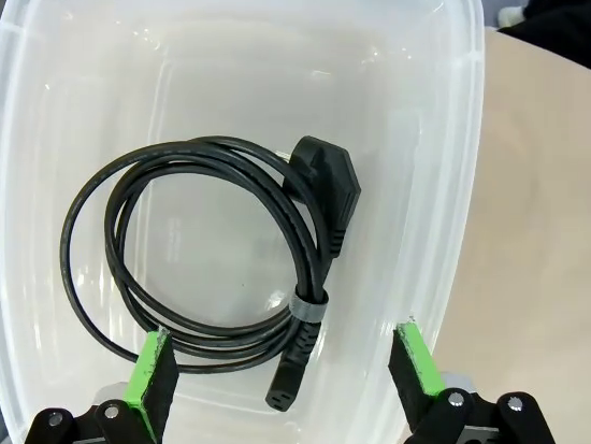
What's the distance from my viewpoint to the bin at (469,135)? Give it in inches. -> ~5.1 in
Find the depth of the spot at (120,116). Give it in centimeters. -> ~23.6 cm
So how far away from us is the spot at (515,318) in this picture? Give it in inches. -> ~10.1 in
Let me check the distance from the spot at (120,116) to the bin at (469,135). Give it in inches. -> ~8.3 in
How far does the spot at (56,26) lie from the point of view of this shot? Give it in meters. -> ~0.156 m
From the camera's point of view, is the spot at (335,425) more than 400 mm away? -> No
